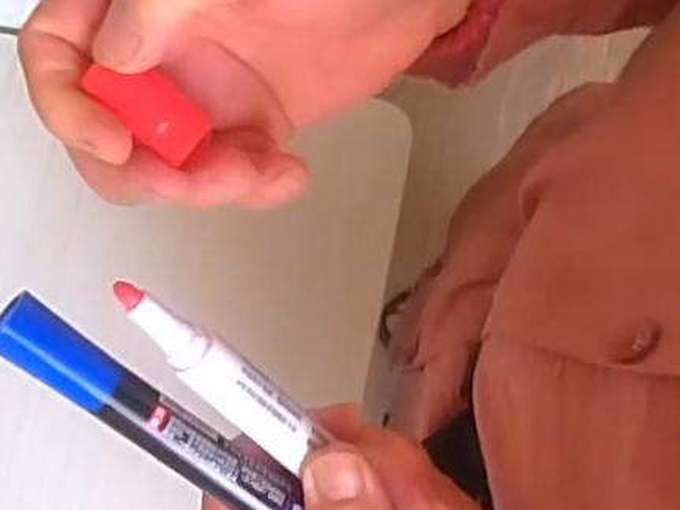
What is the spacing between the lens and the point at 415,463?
0.24 m

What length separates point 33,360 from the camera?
0.673 ft

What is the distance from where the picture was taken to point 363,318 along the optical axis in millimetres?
418

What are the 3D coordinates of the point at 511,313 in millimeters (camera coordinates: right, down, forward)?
(58, 21, 321)

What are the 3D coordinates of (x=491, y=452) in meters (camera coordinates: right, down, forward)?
(0.049, 0.067, 0.308)

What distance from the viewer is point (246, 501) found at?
22.8 centimetres

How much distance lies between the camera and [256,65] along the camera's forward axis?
0.25 metres

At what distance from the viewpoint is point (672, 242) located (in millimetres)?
250

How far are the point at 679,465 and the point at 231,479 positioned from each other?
0.356 ft

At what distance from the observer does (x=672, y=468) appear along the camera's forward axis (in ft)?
0.75

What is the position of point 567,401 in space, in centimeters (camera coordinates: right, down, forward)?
(6.6, 4.4, 27.5)

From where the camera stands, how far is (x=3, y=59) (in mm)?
460

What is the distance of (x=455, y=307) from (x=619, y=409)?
5.94 inches

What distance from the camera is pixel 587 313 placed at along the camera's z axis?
10.95 inches
